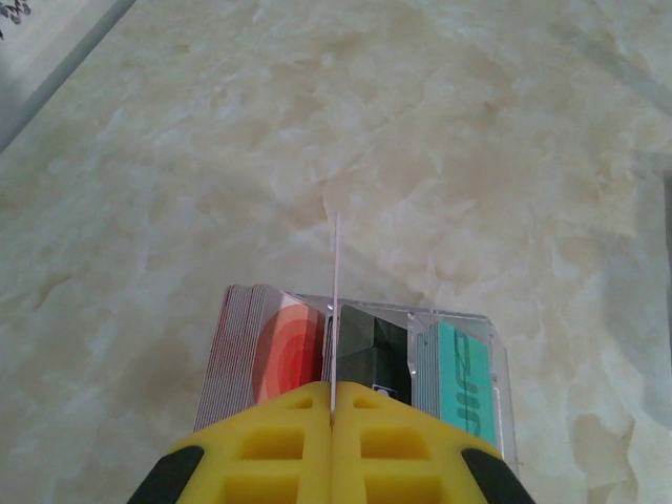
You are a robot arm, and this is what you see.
Q: What's the distance to point column 147, row 202 from the camera position, in inches? Roughly is fine. Format: JSON
A: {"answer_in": 11}
Q: How much more depth does point column 209, row 101 have than point column 327, row 181, in inches? Roughly is fine. Format: JSON
A: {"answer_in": 2}
Q: I'm trying to figure out if point column 245, row 379 or point column 214, row 238 is closer to the camera. Which? Format: JSON
A: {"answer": "point column 245, row 379"}
Q: What's the camera's distance to point column 61, row 218, in inches? Roughly is fine. Format: JSON
A: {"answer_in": 11}
